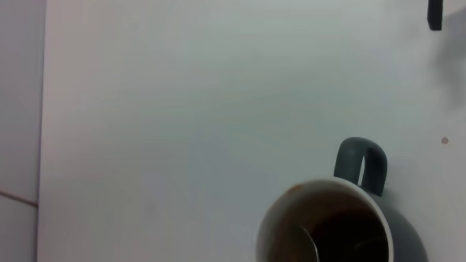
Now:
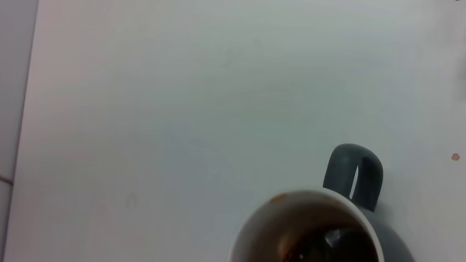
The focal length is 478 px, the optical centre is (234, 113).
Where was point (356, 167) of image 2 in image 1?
[363, 158]
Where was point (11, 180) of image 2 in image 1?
[36, 203]
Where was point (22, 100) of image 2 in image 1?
[39, 126]
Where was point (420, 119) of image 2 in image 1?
[415, 111]
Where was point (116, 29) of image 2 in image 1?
[123, 52]
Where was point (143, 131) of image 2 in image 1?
[158, 144]
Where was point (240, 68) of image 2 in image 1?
[244, 78]
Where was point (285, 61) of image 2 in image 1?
[285, 68]
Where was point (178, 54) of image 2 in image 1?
[184, 70]
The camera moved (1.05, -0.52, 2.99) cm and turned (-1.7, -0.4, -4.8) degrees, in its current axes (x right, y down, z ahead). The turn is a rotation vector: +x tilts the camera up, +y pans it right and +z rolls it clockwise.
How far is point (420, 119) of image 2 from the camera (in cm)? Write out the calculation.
In image 1: (415, 111)
Lens distortion: small
Without the rotation = (415, 111) rotated by (1.7, 0.4, 4.8) degrees = (419, 112)
Shift in y = 112 − 119 = -7 px, too small to triangulate
Depth ≈ 32.0 cm
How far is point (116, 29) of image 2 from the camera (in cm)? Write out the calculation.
In image 1: (123, 52)
Lens distortion: small
Without the rotation = (123, 52) rotated by (1.7, 0.4, 4.8) degrees = (132, 29)
Shift in x = 132 − 116 = 16 px
Pixels from centre = 132 − 234 = -102 px
Depth = (focal length × move right − pixels from centre × move ahead) / shift = (478 × 1.05 − (-102) × 2.99) / 16 = (501.9 − (-304.98)) / 16 = 806.88 / 16 = 50.4 cm
